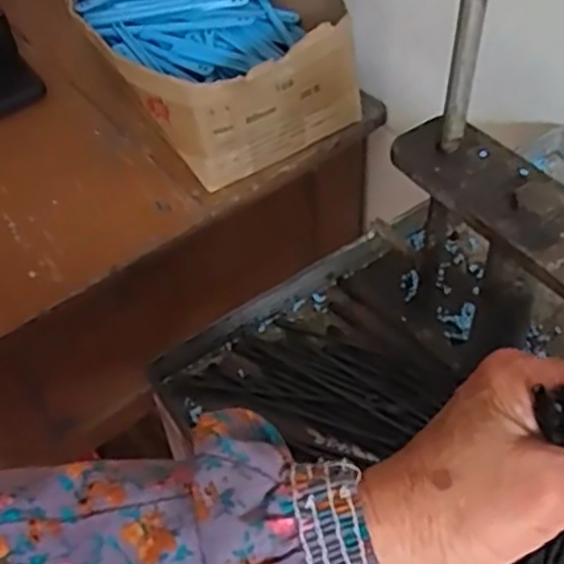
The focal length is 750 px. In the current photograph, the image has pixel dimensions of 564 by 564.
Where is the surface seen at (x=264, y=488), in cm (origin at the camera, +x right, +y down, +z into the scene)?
(-0.7, 7.4, 27.8)

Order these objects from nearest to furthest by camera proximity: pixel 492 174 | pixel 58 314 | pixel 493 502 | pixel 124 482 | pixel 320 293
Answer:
pixel 493 502
pixel 124 482
pixel 492 174
pixel 320 293
pixel 58 314

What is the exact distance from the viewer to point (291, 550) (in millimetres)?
269

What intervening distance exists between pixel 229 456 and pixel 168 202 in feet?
1.055

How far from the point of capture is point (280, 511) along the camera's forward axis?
0.273 m

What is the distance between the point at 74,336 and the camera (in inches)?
21.75

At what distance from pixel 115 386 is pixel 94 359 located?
52 millimetres

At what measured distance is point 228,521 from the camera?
26.4 cm

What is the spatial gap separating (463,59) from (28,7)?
24.40 inches

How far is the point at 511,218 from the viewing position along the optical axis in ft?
1.017

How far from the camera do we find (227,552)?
26.1 centimetres

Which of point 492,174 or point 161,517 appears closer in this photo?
point 161,517

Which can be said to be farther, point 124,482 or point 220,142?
point 220,142

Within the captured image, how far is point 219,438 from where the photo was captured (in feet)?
0.932

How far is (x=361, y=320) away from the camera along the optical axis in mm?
425

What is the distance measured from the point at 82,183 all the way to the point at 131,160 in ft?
0.140

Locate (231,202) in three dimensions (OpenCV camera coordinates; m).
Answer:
(-0.039, -0.061, 0.566)

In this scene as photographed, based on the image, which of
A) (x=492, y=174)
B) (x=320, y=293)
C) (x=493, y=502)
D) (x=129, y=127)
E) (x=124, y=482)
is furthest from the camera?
(x=129, y=127)

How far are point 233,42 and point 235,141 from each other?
12.0cm

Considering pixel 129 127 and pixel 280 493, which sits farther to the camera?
pixel 129 127

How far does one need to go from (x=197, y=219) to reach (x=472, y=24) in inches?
12.04

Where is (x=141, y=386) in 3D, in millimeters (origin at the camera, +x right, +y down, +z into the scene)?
(-124, 91, 666)

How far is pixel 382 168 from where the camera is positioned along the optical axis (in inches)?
26.07
